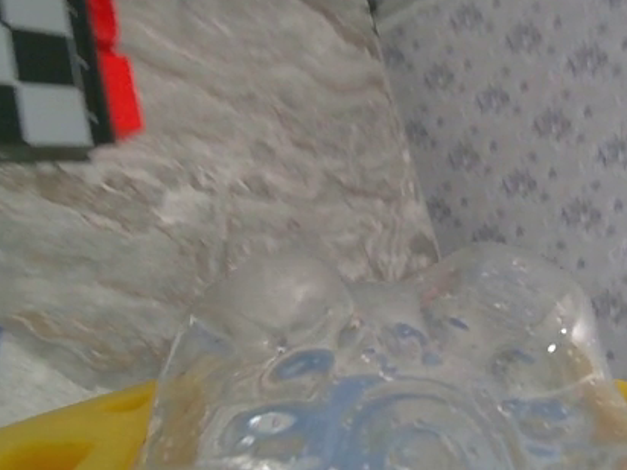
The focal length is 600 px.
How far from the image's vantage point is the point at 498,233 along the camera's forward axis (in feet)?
2.534

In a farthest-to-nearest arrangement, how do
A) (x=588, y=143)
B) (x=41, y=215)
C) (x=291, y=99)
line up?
(x=588, y=143)
(x=291, y=99)
(x=41, y=215)

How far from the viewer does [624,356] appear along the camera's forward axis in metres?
0.685

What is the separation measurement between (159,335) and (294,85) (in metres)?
0.303

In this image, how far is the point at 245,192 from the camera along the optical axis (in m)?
0.550

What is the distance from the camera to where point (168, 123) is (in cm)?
50.7

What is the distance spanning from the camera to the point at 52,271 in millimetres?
417

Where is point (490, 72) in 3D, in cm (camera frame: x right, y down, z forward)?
(23.0, -21.1, 74.5)

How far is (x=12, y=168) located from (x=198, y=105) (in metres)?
0.171

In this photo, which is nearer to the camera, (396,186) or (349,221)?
(349,221)

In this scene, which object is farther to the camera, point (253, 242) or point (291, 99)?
point (291, 99)

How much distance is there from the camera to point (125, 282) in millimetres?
451

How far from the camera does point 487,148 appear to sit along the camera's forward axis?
765mm

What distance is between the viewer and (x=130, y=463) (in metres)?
0.071

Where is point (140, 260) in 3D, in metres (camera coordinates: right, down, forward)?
(-0.128, 0.018, 0.462)

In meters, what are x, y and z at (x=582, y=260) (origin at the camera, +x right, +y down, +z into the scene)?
(0.327, 0.032, 0.703)

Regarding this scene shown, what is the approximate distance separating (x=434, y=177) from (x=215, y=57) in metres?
0.383

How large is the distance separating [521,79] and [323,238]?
338mm

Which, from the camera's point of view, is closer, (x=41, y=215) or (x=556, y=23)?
(x=41, y=215)

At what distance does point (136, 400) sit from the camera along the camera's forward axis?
0.289 ft

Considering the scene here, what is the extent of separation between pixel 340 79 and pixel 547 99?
0.257 m

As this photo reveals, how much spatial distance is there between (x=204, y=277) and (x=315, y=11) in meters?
0.364

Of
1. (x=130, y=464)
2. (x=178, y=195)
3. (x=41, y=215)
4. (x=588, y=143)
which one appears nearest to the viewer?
(x=130, y=464)
